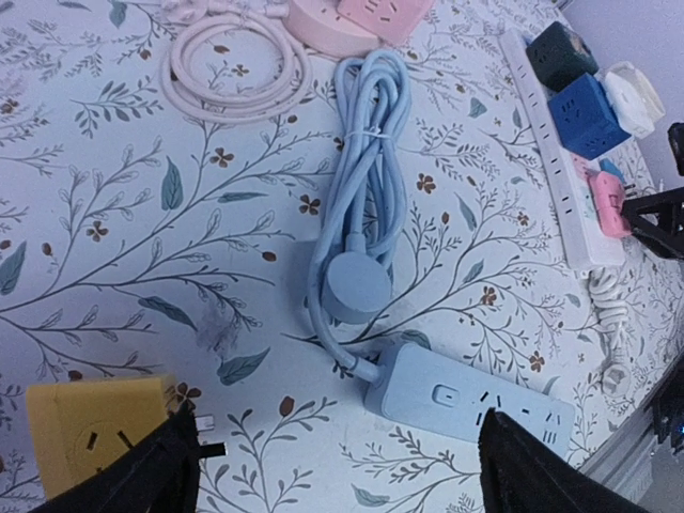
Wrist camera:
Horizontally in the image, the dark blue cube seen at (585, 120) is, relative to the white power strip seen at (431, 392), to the right.
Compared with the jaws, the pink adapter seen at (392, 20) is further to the right in the image.
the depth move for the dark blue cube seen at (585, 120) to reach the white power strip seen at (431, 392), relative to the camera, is closer
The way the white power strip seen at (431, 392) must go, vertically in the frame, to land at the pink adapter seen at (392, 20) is up.
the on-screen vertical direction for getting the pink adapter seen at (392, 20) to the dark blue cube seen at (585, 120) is down
